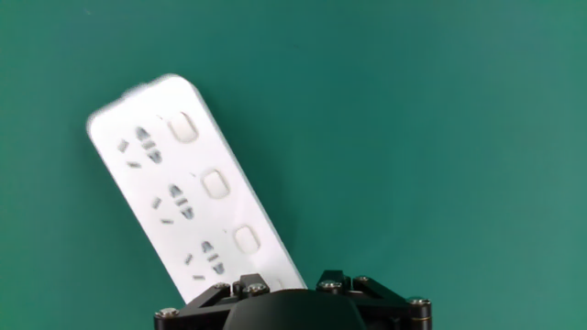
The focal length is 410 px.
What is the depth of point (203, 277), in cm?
27.7
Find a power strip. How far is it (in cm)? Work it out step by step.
Position in the image: (153, 132)
Endpoints: (144, 230), (244, 174)
Apparent size = √((244 - 144)² + (230 - 174)²) = 115 px
Real size ≈ 7.5 cm
Distance = focal length · real size / apparent size = 410 · 7.5 / 115 = 26.7 cm
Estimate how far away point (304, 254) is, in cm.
30.7
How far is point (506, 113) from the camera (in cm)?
31.1
